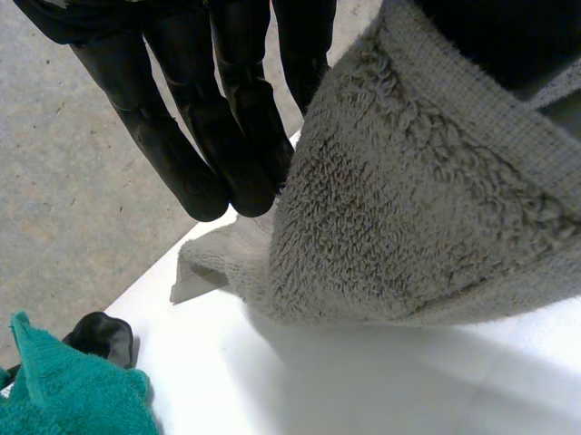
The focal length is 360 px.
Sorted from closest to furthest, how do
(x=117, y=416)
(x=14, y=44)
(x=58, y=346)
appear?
1. (x=117, y=416)
2. (x=58, y=346)
3. (x=14, y=44)

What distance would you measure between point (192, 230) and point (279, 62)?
0.359 metres

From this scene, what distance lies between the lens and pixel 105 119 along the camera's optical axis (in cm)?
54.4

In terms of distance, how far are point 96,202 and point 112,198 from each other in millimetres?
23

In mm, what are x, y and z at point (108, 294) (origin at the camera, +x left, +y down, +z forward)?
(291, 117, 564)

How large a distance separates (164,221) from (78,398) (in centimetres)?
41.1

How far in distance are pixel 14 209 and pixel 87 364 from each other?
0.379 meters

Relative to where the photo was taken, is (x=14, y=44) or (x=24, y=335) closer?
(x=24, y=335)

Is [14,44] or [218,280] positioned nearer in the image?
[218,280]

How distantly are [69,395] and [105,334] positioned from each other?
0.128 m

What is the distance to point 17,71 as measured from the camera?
0.481m

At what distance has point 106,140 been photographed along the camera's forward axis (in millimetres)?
548

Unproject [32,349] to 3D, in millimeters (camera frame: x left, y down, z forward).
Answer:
(196, 98, 267)

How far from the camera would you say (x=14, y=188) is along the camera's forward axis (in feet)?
1.634

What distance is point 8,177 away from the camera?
19.40 inches

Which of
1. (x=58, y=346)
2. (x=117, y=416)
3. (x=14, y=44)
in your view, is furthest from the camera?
(x=14, y=44)

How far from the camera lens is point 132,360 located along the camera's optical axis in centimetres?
31.8

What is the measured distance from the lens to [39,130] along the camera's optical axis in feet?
1.653

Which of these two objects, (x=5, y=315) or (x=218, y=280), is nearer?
(x=218, y=280)

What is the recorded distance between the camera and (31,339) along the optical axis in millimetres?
280

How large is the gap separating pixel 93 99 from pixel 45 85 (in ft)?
0.199

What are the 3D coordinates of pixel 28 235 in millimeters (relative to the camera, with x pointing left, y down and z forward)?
(382, 21, 514)

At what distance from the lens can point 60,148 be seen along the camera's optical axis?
519 mm
